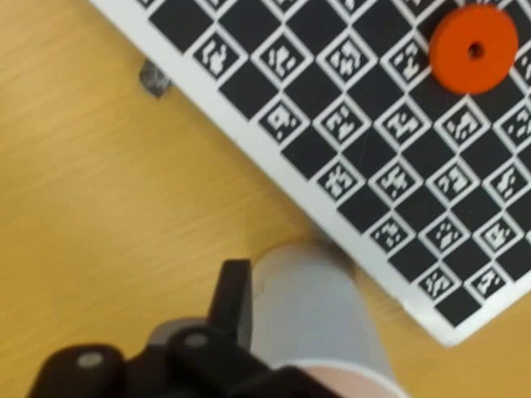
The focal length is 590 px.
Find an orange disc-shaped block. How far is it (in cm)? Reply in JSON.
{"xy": [473, 47], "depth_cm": 25.8}
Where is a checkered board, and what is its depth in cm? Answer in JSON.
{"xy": [462, 189], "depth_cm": 29.0}
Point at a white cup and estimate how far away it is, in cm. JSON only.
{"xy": [314, 335], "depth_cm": 23.2}
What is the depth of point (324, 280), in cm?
28.0
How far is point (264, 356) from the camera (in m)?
0.226
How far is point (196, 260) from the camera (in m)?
0.322
